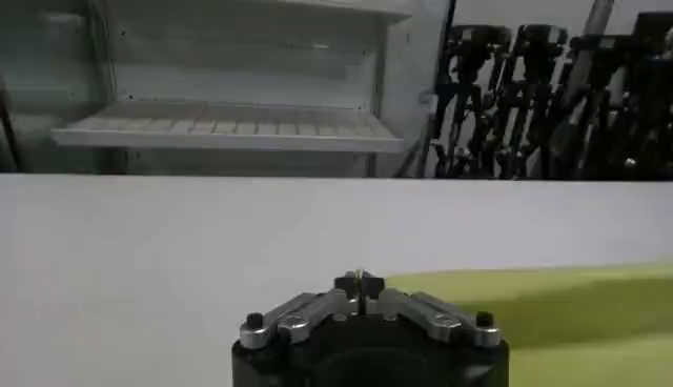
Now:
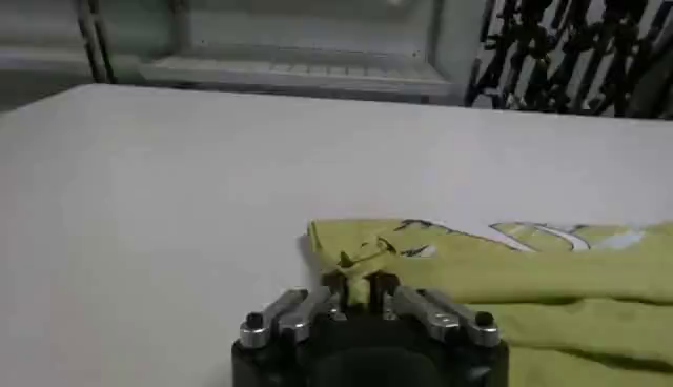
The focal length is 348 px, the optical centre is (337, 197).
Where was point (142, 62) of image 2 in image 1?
[56, 126]
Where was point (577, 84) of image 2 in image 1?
[509, 134]
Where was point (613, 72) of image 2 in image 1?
[535, 122]
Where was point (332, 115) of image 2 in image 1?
[305, 202]
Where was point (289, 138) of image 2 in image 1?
[265, 245]
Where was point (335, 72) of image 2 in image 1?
[284, 130]
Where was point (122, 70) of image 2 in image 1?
[29, 137]
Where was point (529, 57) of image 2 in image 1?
[468, 112]
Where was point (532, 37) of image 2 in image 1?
[469, 94]
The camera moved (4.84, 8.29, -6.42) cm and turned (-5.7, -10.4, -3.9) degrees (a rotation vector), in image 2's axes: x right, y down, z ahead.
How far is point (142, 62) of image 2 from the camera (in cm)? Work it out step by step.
In image 1: (56, 126)
Lens distortion: small
With the camera's turn undone = (56, 126) rotated by (5.7, 10.4, 3.9) degrees = (148, 84)
Shift in y = 84 - 62 = 22 px
Pixels from centre = 84 - 197 = -113 px
Depth = (focal length * move down - pixels from centre * move ahead) / shift = (348 * 8.29 - (-113) * (-6.42)) / 22 = (2884.92 - 725.46) / 22 = 2159.46 / 22 = 98.2 cm
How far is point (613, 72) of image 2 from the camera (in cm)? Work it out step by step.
In image 1: (535, 122)
Lens distortion: small
With the camera's turn undone = (535, 122) rotated by (5.7, 10.4, 3.9) degrees = (644, 90)
Shift in x = 644 - 613 = 31 px
Pixels from centre = 644 - 337 = 307 px
Depth = (focal length * move right - pixels from centre * move ahead) / shift = (348 * 4.84 - 307 * (-6.42)) / 31 = (1684.32 - (-1970.94)) / 31 = 3655.26 / 31 = 117.9 cm
